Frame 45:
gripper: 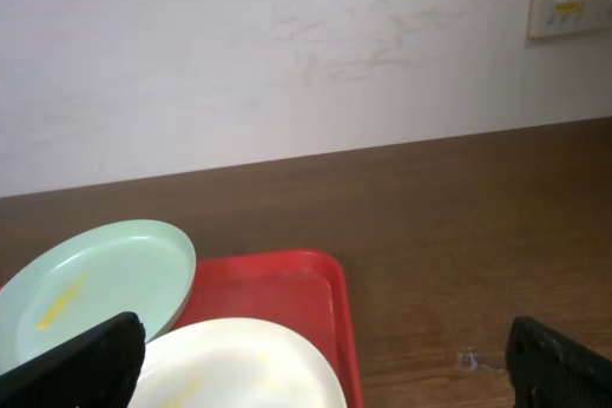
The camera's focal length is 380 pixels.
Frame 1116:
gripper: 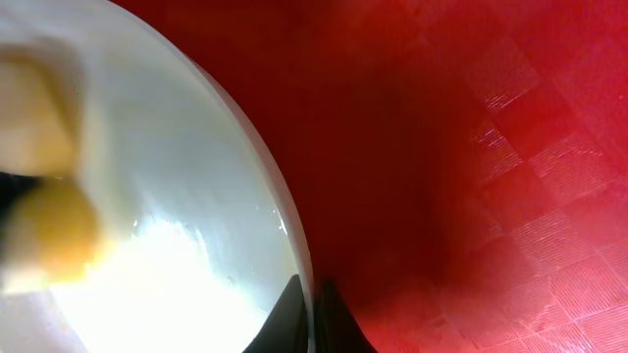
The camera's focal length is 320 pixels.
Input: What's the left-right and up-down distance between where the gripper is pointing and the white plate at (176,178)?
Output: Left: 50 mm; up: 21 mm
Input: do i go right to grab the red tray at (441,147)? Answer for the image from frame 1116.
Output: Yes
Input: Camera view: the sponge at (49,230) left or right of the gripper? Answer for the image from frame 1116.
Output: Left
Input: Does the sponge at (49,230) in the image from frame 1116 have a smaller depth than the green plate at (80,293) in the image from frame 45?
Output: Yes
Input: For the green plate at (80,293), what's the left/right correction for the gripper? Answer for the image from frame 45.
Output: Left: 237 mm
